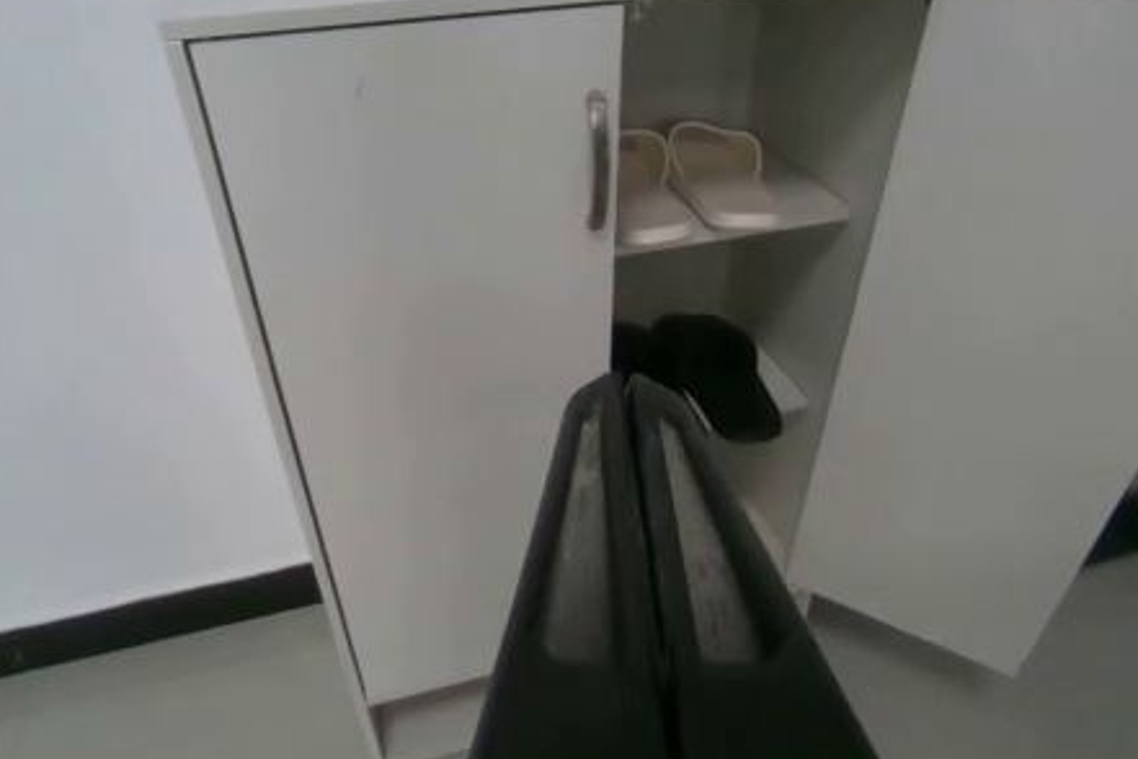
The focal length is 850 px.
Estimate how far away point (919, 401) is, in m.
0.67
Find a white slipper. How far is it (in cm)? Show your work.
Position in the image: (718, 184)
Edge pixels: (672, 175), (759, 175)
Size in pixels = 759 - 672 = 87 px
Physical size: about 7.2 cm
Distance = focal length * physical size / size in pixels = 850 * 7.2 / 87 = 70.3 cm
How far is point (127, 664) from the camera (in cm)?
94.7
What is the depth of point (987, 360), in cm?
62.5
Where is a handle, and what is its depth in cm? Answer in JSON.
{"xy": [597, 96], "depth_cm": 47.1}
